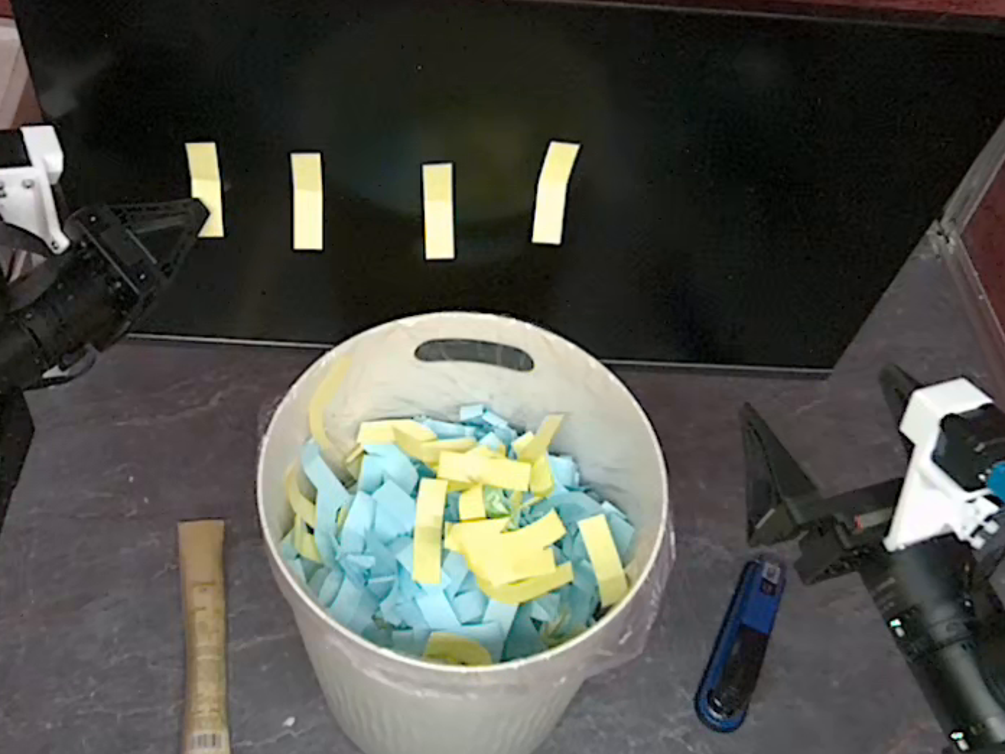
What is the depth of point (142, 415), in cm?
104.8
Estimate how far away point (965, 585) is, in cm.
53.7
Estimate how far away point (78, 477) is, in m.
1.007
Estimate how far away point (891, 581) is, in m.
0.550
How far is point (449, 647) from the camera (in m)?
0.698
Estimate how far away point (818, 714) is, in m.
0.867
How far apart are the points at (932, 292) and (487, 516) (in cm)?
71.7
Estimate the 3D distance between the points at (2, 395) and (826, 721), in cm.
70.7
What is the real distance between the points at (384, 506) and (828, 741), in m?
0.430
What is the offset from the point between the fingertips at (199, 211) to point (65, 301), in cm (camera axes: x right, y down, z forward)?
-6.0, 6.1, -9.7
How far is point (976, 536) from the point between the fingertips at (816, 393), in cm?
13.1
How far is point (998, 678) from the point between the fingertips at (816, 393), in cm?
18.8
